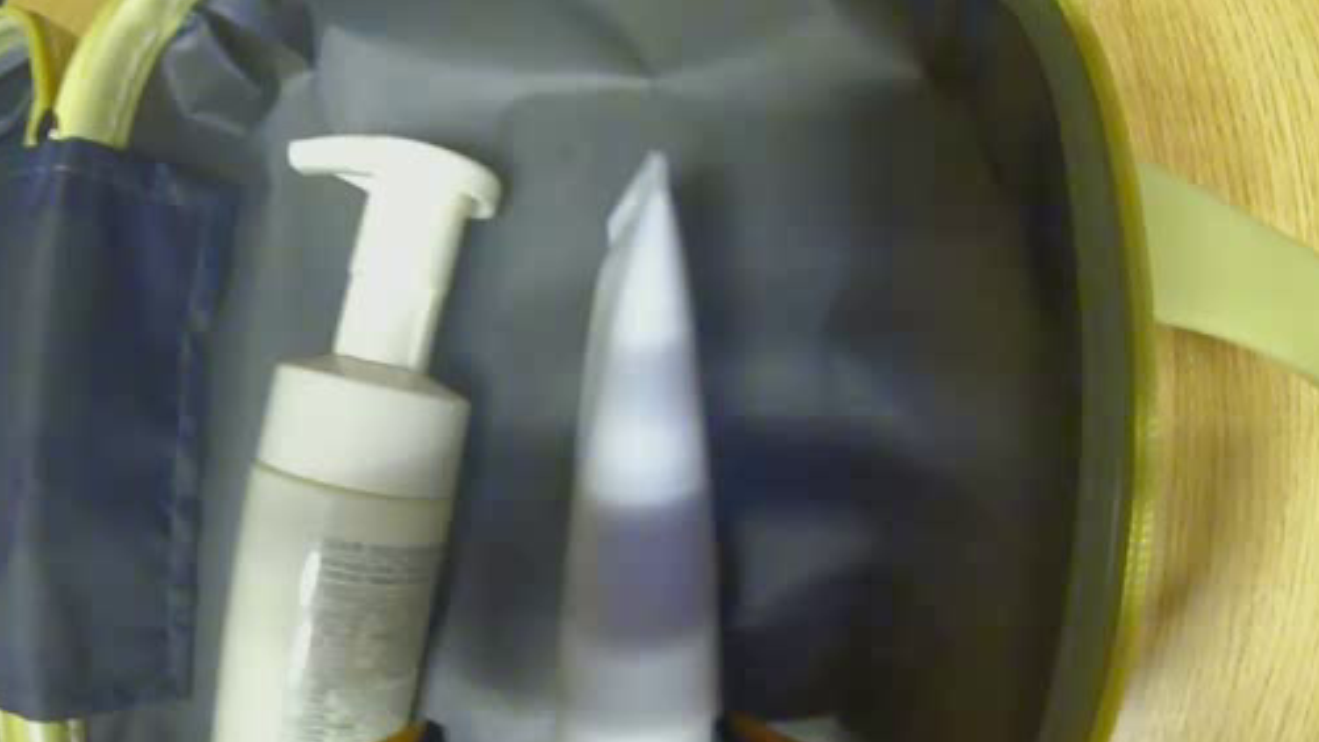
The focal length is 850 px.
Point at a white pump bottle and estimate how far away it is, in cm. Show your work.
Location: (362, 422)
Edges: (250, 471), (450, 500)
Size in the image = √((450 − 250)² + (500 − 471)²) = 202 px
Actual size ≈ 4.3 cm
Distance from the camera = focal length × actual size / size in the image = 850 × 4.3 / 202 = 18.1 cm
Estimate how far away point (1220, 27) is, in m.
0.150
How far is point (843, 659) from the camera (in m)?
0.162
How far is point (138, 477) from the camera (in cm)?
18.5
